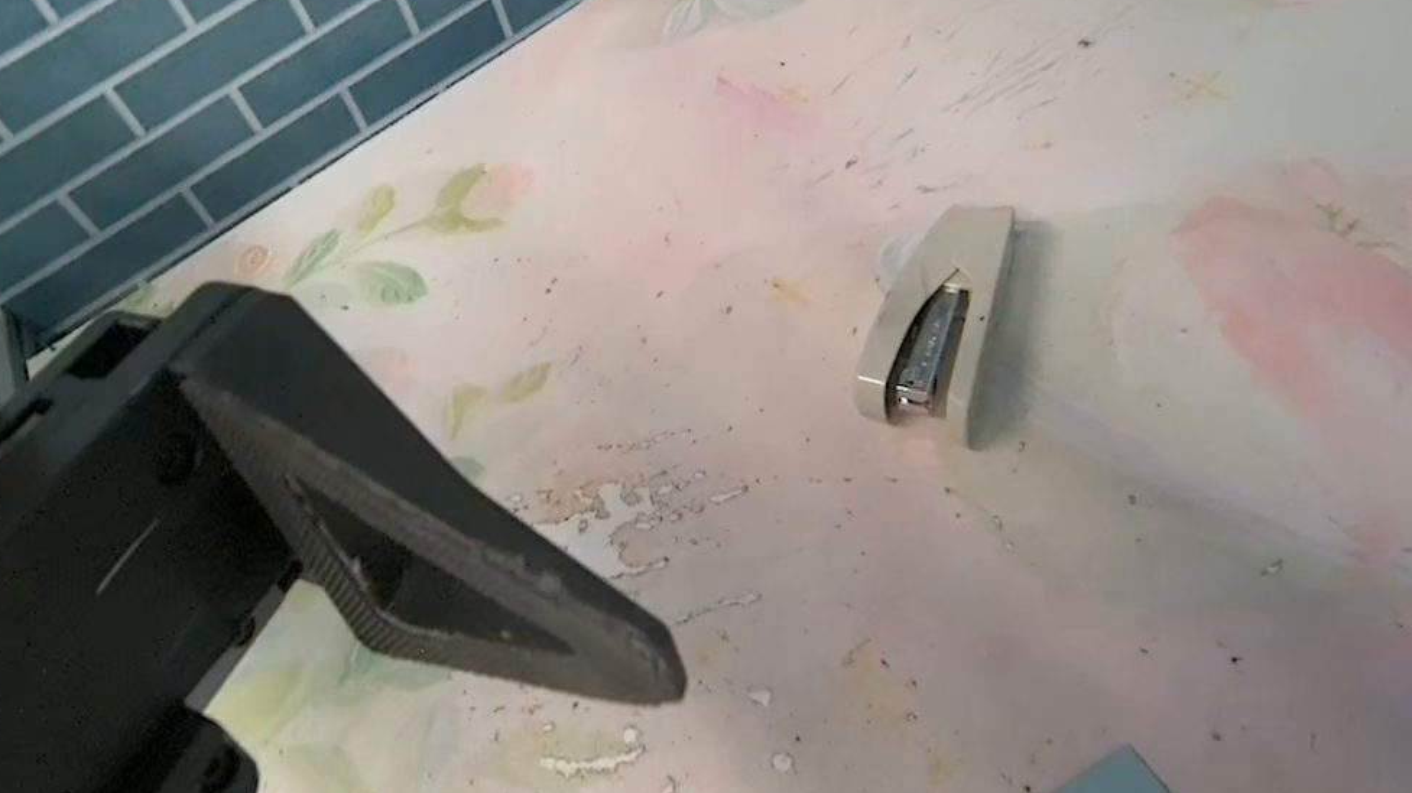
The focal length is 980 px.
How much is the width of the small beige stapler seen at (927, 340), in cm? Roughly 4.3 cm.
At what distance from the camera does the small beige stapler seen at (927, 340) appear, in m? Close to 0.408 m.
